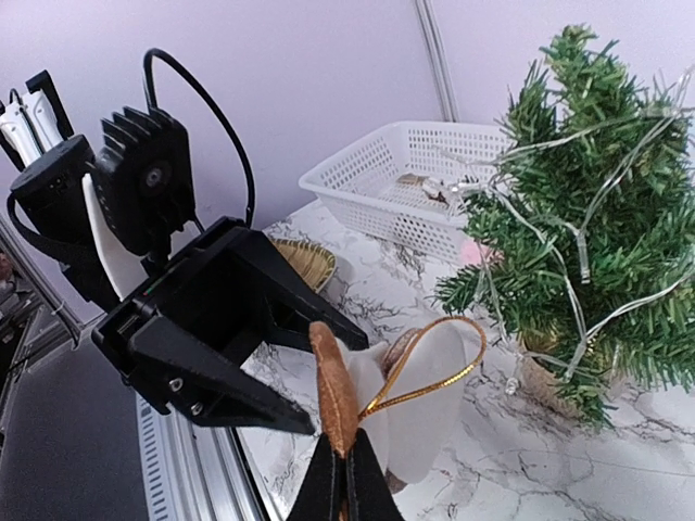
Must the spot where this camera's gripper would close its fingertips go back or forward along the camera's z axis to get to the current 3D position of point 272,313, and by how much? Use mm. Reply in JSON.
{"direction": "forward", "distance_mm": 99}

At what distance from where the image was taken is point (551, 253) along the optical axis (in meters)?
0.172

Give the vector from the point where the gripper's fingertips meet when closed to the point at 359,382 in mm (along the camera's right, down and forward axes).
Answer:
(5, -15, 12)

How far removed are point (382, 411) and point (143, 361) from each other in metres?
0.100

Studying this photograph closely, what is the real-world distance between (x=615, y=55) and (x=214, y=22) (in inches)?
27.84

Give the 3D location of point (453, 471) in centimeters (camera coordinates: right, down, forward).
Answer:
(9.9, 18.5, 27.7)

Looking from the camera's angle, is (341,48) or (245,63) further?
(341,48)

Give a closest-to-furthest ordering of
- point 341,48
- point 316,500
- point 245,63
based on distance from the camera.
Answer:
point 316,500
point 245,63
point 341,48

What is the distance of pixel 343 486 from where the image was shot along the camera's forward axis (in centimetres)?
7.4

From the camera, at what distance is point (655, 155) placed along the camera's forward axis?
125 mm

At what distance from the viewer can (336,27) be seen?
69.5 cm

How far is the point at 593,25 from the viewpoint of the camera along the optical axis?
42.7 cm

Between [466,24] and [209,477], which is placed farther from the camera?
[466,24]

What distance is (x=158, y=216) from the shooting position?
5.64 inches

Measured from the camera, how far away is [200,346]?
141 millimetres

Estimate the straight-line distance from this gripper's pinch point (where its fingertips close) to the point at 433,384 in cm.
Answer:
5.4

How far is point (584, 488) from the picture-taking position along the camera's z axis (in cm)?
21.7

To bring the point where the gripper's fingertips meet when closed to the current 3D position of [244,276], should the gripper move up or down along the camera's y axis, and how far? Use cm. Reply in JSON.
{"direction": "up", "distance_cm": 4.3}

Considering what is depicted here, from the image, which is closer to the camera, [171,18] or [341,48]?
[171,18]

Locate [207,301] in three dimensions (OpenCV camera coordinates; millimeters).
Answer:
(-64, 22, 177)

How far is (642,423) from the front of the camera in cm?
23.3

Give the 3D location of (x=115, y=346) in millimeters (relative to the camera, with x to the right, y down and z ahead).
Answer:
(-103, 41, 149)

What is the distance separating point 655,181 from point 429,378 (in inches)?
5.24

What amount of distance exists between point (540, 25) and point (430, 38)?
0.312m

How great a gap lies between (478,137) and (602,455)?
19.79 inches

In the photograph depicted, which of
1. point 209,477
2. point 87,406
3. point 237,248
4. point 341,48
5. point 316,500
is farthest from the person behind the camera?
point 341,48

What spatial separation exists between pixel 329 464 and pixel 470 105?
0.901 metres
